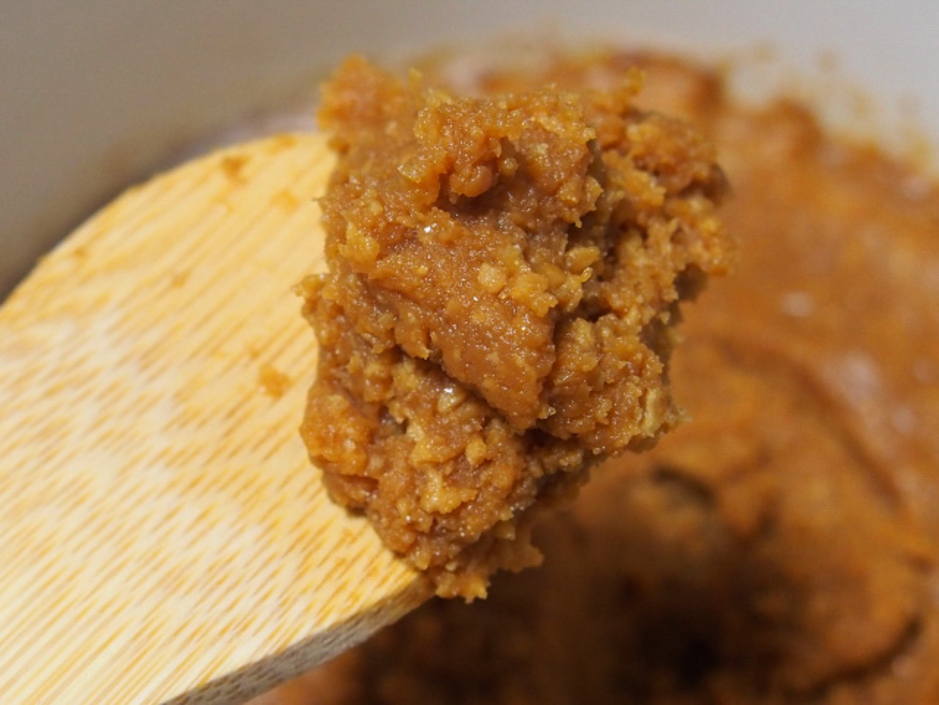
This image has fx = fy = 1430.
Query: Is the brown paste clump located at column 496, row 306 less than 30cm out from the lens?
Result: Yes
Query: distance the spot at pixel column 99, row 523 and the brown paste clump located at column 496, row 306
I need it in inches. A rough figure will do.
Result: Roughly 2in
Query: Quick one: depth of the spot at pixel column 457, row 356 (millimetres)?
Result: Roughly 130mm
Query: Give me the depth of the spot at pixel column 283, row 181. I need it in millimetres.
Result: Roughly 163mm
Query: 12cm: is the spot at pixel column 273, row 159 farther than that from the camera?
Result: Yes
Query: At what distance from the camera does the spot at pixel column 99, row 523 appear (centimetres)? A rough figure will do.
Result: Roughly 14cm
